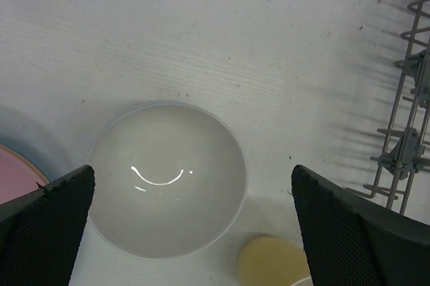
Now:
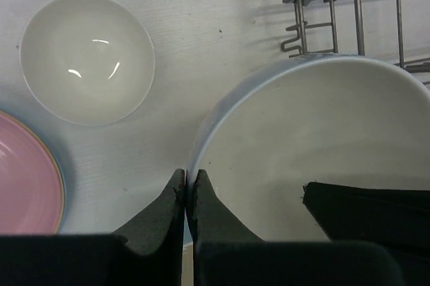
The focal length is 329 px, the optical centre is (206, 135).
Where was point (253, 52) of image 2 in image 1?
hidden
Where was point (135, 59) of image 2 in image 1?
[198, 157]
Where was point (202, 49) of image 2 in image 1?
[267, 169]
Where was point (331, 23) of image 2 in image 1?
[404, 192]
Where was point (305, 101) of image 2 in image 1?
out of view
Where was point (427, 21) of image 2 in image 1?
out of view
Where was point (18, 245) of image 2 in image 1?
on the gripper
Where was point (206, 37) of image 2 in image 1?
[275, 158]
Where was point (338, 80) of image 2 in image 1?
out of view
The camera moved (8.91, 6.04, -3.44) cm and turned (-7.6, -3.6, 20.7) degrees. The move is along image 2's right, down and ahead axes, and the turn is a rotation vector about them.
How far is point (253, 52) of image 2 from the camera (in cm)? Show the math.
Match in image 1: hidden, so can't triangulate
Depth ≈ 38.6 cm
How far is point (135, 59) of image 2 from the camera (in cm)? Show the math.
Match in image 1: (198, 157)
Lens distortion: small
Without the rotation = (198, 157) rotated by (7.6, 3.6, -20.7) degrees = (219, 112)
Shift in x = 219 - 135 = 84 px
Pixels from centre = 219 - 206 = 13 px
Depth = (focal length * move right - pixels from centre * move ahead) / shift = (329 * 8.91 - 13 * (-3.44)) / 84 = (2931.39 - (-44.72)) / 84 = 2976.11 / 84 = 35.4 cm
